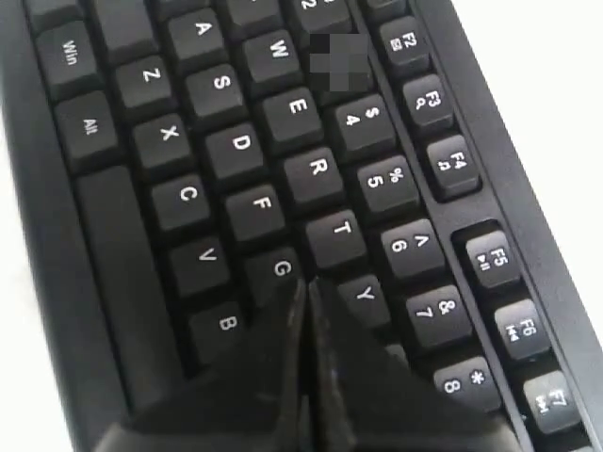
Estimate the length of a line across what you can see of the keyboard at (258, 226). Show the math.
Real span ≈ 14.9 cm
Endpoints: (24, 226), (546, 226)
Apparent span = 546 − 24 = 522 px
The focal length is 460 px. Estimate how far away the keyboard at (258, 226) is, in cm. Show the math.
Depth = focal length × real span / apparent span = 460 × 14.9 / 522 = 13.1 cm
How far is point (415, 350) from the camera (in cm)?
12.3
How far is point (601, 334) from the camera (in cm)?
14.3
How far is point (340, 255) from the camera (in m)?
0.127
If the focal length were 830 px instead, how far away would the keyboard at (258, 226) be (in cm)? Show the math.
Depth = focal length × real span / apparent span = 830 × 14.9 / 522 = 23.7 cm
